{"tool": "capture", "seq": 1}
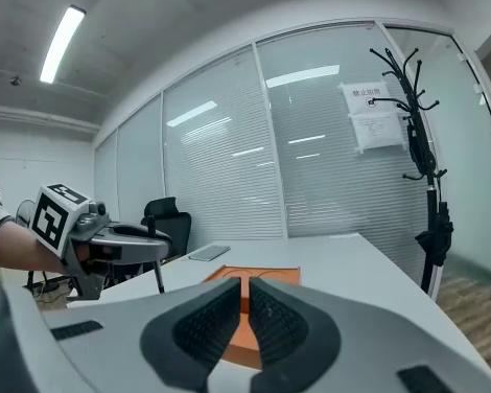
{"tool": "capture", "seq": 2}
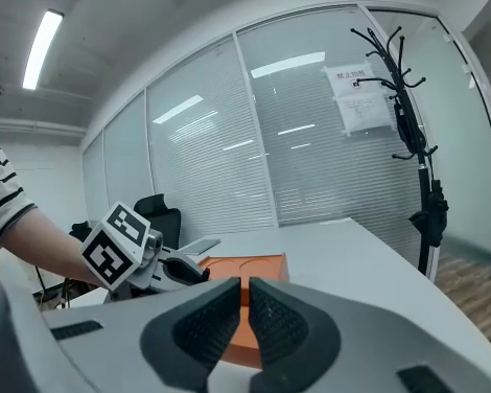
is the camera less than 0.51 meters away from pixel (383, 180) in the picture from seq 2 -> No.
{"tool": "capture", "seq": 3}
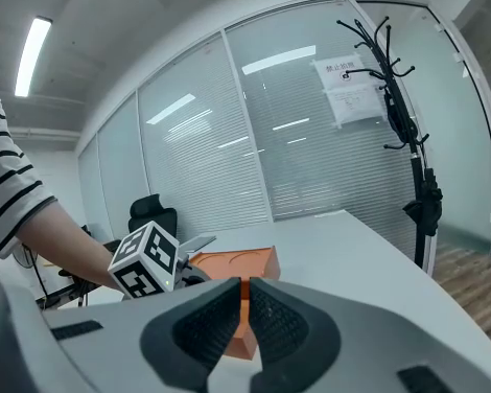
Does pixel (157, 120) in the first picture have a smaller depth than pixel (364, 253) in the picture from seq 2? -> No.
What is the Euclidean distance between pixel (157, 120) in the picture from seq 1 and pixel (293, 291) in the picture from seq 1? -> About 2.0 meters.
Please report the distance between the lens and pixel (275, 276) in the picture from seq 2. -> About 0.3 meters.
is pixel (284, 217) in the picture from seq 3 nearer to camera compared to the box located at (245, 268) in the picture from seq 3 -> No.
